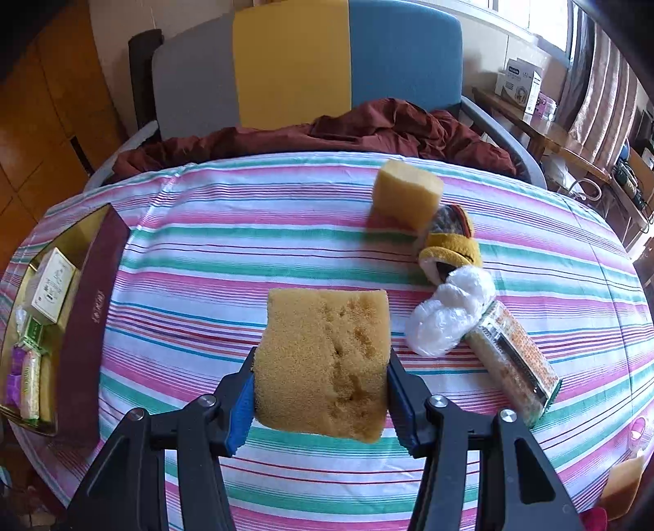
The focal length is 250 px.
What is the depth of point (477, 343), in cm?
15.7
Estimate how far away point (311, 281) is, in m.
0.210
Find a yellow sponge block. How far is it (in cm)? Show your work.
Location: (321, 356)
Edges: (254, 359), (386, 367)
Size in the image = sqrt((386 - 254)^2 + (367 - 359)^2) = 132 px
True size ≈ 5.5 cm
Distance from the camera = focal length * true size / size in the image = 250 * 5.5 / 132 = 10.4 cm
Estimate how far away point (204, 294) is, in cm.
20.6
